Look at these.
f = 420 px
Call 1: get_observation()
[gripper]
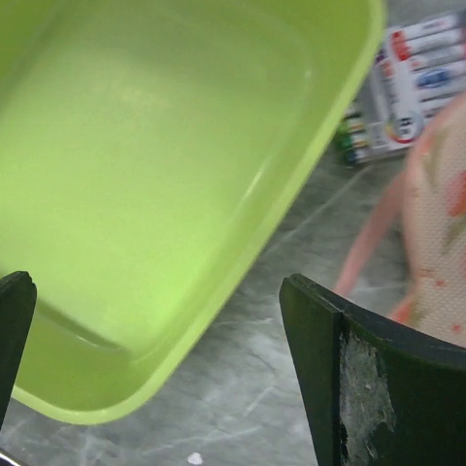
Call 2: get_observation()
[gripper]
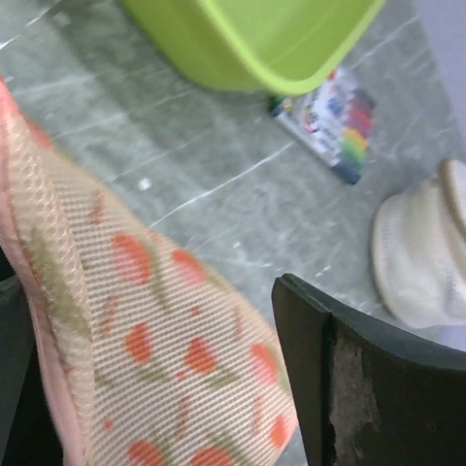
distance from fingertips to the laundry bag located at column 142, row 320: 6.2 cm
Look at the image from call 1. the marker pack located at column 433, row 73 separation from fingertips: 29.2 cm
